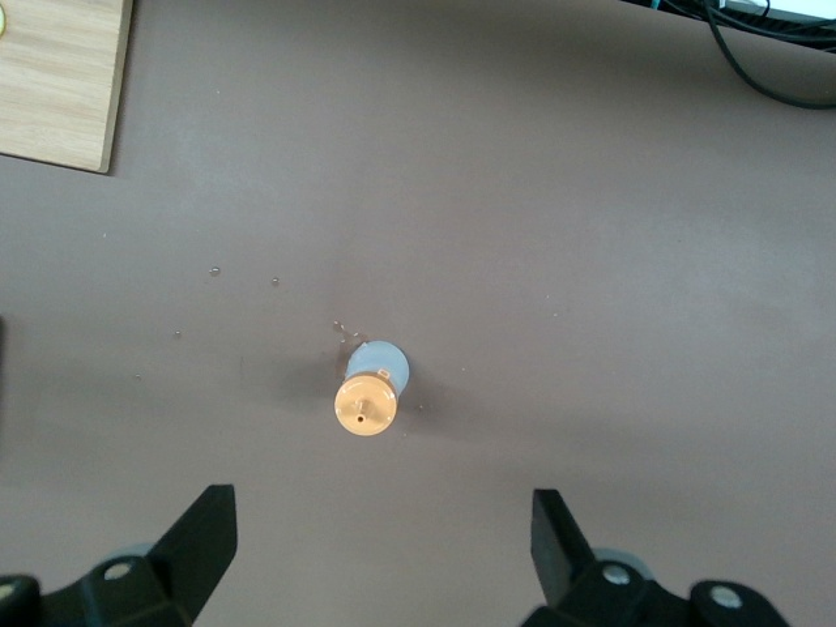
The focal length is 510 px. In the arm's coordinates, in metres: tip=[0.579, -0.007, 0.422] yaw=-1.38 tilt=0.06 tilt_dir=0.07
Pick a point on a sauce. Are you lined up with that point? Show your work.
Sauce: at (366, 393)
Where the gripper would land: (406, 346)
Offset right in the picture: about -0.032 m
Offset up in the picture: about -0.022 m
Picture right, in the arm's axes = (cos(yaw), sin(yaw)) = (cos(-1.38), sin(-1.38)) = (0.190, -0.982)
Picture up, in the arm's axes = (-sin(yaw), cos(yaw)) = (0.982, 0.190)
Move = offset right * picture right + offset up * picture up = -0.032 * (0.190, -0.982) + (-0.022) * (0.982, 0.190) = (-0.028, 0.027) m
New position = tip + move = (0.579, -0.007) + (-0.028, 0.027) = (0.551, 0.020) m
Length of the move = sqrt((-0.028)^2 + 0.027^2) = 0.039 m
Lined up (within 0.02 m)? 0.039 >= 0.02, so no
